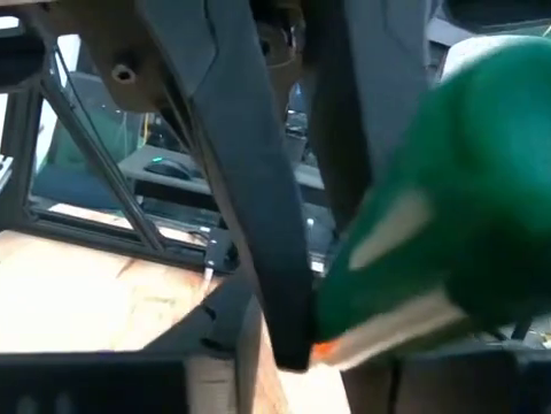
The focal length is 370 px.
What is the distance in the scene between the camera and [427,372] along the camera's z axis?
52 mm

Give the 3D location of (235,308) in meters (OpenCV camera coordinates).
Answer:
(-0.008, 0.020, 0.073)

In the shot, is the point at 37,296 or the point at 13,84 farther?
the point at 37,296

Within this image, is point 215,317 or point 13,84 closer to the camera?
point 215,317

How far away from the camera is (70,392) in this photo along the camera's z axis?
36 millimetres

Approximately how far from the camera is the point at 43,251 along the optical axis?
49.7 cm

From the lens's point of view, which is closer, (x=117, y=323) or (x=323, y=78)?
(x=323, y=78)

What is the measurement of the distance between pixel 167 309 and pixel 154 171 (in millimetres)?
570

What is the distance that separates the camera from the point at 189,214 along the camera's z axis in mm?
931

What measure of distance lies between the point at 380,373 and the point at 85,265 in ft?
1.667

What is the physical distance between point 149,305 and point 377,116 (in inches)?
17.39

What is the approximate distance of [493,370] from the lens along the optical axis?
0.040 meters

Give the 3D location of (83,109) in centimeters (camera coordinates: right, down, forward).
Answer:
(-28.9, -14.6, 54.7)

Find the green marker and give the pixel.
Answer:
[472, 196]

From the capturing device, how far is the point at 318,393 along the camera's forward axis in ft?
1.222

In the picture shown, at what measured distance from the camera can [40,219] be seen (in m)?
0.563

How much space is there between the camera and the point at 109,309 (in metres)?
0.410

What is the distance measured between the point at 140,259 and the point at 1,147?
246mm
